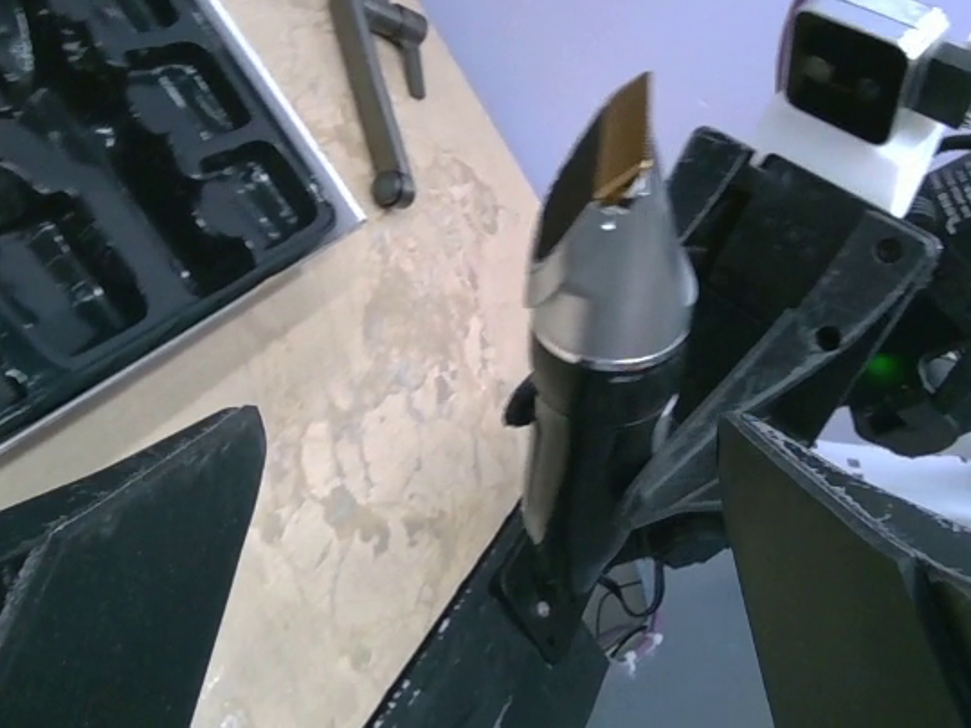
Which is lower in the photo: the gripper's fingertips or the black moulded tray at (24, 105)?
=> the gripper's fingertips
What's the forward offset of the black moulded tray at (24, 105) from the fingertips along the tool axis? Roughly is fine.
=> 8 in
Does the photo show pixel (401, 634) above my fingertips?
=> no
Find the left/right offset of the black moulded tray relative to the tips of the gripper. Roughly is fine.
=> 8 in left
